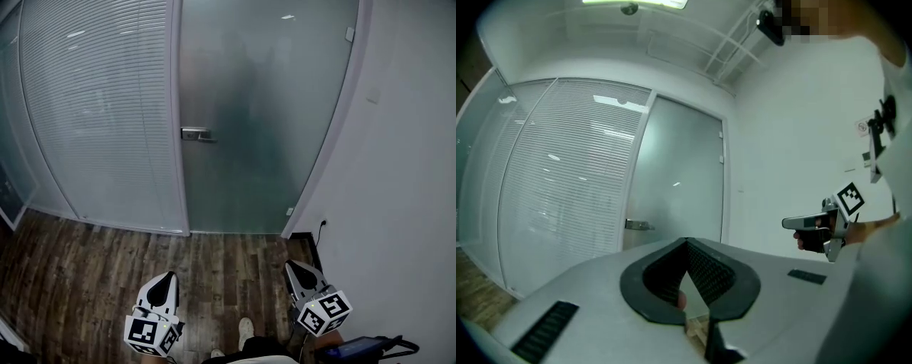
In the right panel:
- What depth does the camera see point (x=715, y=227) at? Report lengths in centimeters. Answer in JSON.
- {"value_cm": 107.2}
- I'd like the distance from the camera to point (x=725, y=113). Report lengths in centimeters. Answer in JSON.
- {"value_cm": 140.7}
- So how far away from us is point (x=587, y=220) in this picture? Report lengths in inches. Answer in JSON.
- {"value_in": 26.3}
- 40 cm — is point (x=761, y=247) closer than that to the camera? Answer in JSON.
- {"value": false}
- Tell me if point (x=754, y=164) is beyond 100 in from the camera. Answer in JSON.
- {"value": false}
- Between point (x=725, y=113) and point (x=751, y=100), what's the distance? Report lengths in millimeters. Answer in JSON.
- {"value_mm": 428}
